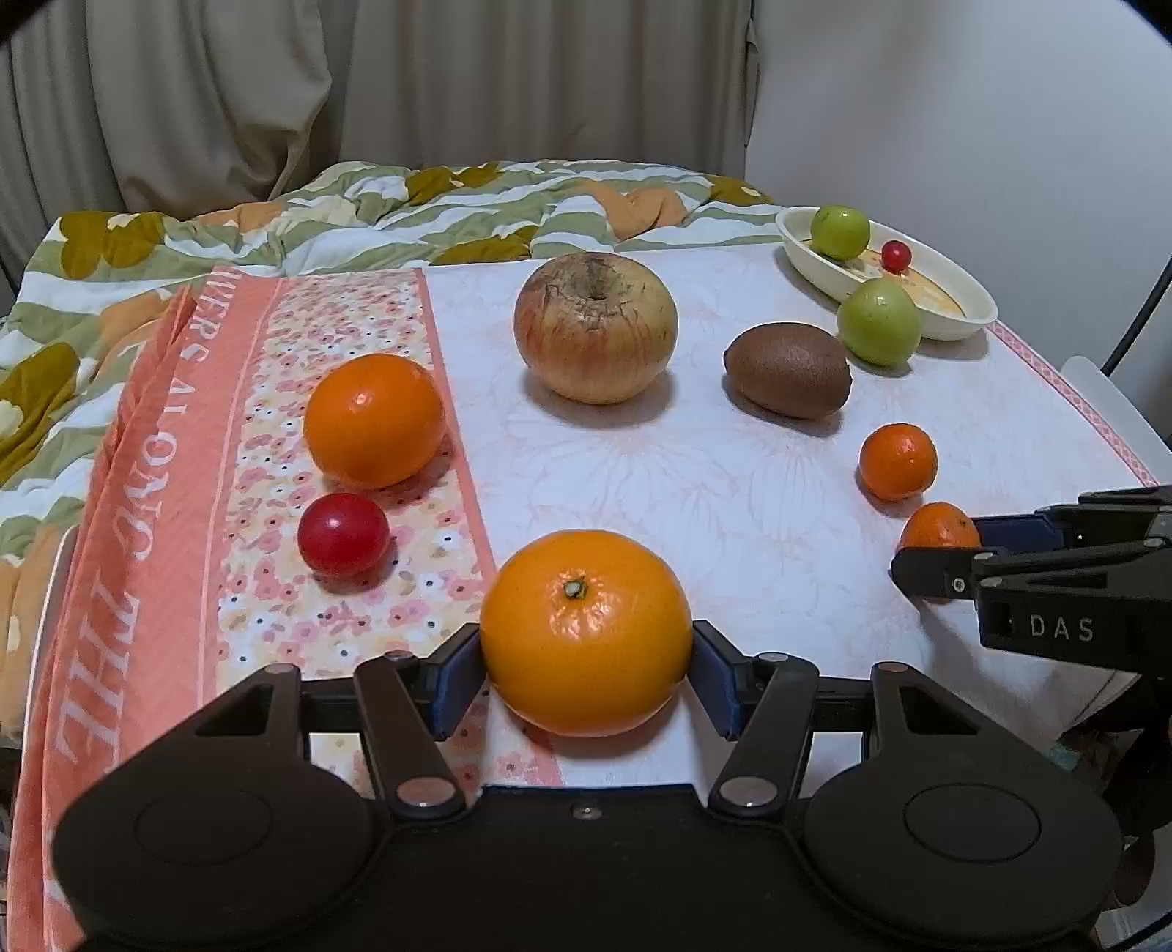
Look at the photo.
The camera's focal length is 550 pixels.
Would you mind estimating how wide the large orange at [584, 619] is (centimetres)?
About 5.3 centimetres, judging by the image.

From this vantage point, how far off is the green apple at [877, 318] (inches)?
Estimated at 10.8 inches.

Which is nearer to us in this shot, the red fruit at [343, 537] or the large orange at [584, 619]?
That's the large orange.

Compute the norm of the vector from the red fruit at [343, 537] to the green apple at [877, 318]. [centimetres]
approx 29.9 centimetres

